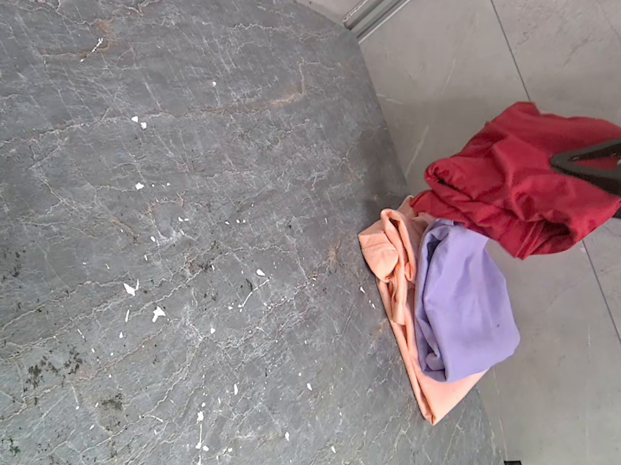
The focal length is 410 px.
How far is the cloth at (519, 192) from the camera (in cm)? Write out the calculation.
Real size ≈ 16.8 cm
Edge pixels: (497, 241), (557, 115)
Size in the image = √((557 - 497)² + (241 - 115)²) = 140 px
Distance from the camera = focal length · real size / size in the image = 410 · 16.8 / 140 = 49.2 cm
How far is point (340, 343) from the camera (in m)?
0.42
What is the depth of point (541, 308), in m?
0.62
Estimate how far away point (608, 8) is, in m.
0.51
